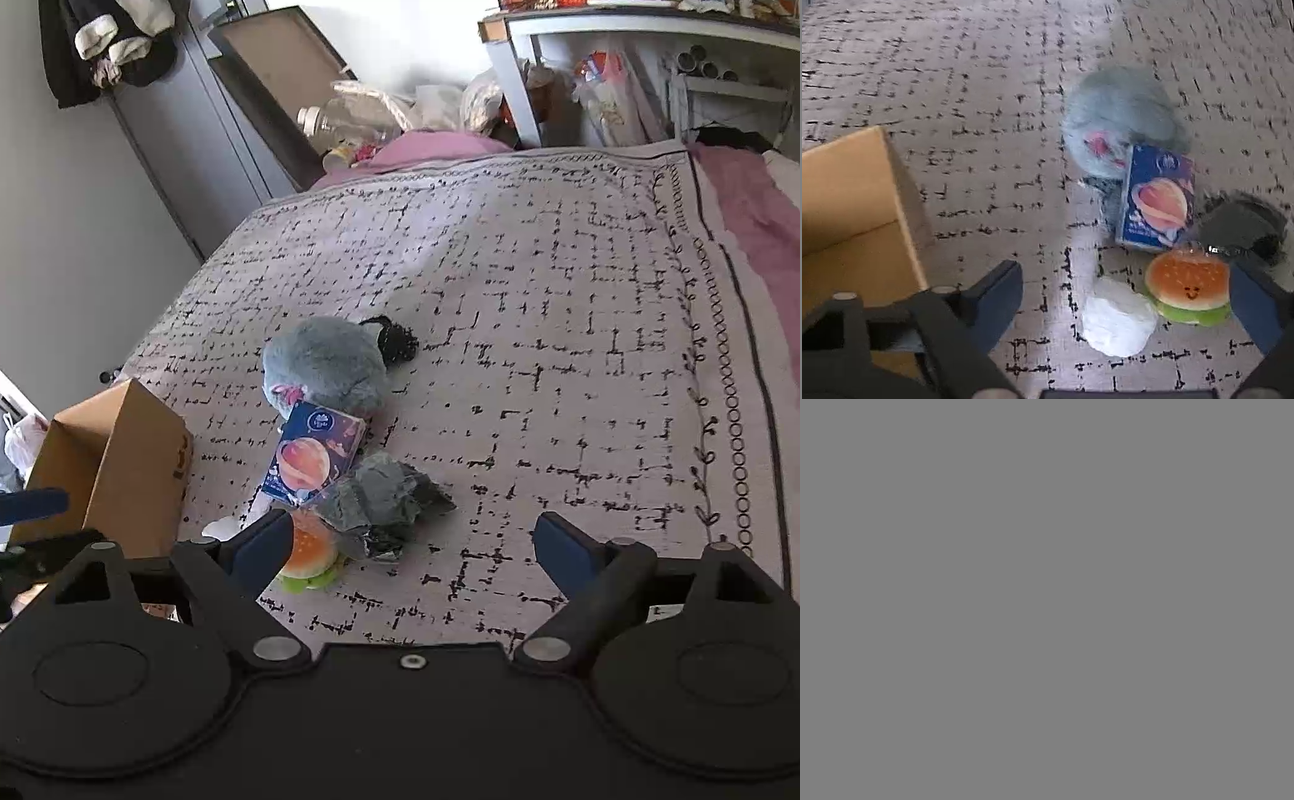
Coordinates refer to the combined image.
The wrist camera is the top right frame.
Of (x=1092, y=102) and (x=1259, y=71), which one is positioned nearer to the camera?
(x=1092, y=102)

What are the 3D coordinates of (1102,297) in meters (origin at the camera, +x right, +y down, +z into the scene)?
(0.030, 0.057, 0.255)

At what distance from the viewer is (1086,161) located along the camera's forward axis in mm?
332

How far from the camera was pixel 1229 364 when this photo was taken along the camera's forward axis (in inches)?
10.18

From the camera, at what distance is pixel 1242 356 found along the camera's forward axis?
261 mm

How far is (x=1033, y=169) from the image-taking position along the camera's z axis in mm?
377

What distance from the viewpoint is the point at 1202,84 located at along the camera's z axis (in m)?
0.437

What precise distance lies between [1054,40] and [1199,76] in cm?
17.4

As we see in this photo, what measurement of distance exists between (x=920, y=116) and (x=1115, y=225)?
0.738ft

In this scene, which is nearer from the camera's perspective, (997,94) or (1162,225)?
(1162,225)

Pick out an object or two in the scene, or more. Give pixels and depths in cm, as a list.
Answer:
- grey plush [1118,119]: 31.3 cm

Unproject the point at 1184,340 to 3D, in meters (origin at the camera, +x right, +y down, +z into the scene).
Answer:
(0.085, 0.093, 0.274)

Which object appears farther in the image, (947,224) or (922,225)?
(947,224)

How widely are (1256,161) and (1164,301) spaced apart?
0.586 ft

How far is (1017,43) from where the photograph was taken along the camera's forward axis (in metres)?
0.505

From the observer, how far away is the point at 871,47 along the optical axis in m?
0.507

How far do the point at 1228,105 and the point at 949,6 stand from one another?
382 mm

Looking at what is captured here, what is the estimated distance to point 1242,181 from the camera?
1.161 ft
